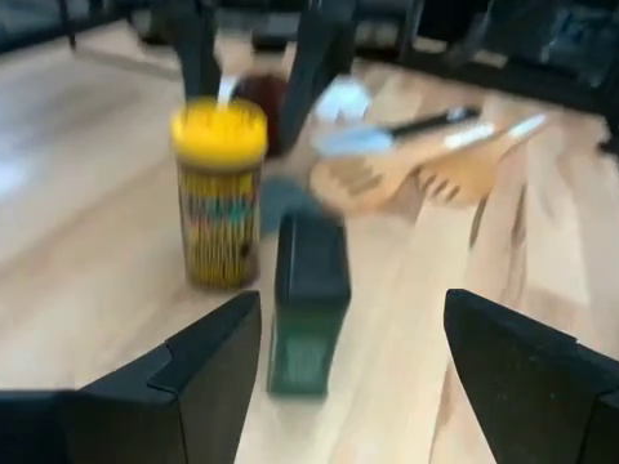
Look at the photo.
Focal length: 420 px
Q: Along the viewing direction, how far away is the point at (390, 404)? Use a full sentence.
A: The photo places the point at (390, 404) at a depth of 22.5 centimeters.
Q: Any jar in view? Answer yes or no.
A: Yes.
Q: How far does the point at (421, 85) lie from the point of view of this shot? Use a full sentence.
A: From where the picture was taken, the point at (421, 85) is about 59.5 centimeters away.
